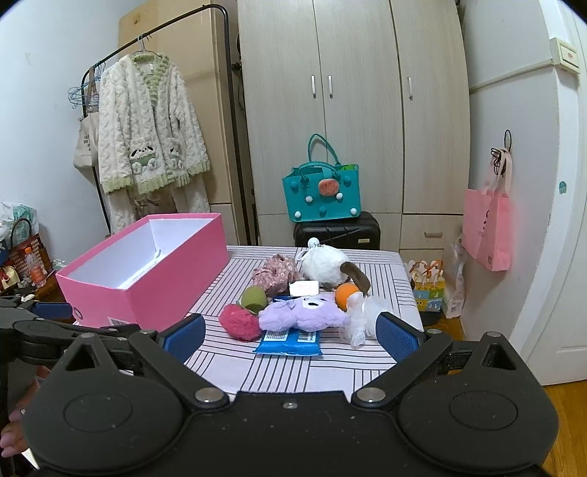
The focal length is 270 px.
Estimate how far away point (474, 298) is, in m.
1.027
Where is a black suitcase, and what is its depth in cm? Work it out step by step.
Position in the image: (336, 230)
Edge pixels: (294, 227), (380, 231)
Apparent size = sqrt((380 - 294)**2 + (231 - 227)**2) = 86 px
Real size ~ 35.3 cm
Depth = focal length * real size / apparent size = 270 * 35.3 / 86 = 110.8 cm
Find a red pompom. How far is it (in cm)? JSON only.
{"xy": [240, 321], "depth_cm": 34.2}
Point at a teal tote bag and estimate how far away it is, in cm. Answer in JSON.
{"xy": [322, 194], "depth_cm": 103.5}
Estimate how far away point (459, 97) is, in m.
0.907
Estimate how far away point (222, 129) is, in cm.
125.6
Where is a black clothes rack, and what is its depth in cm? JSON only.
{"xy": [227, 55], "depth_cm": 111.1}
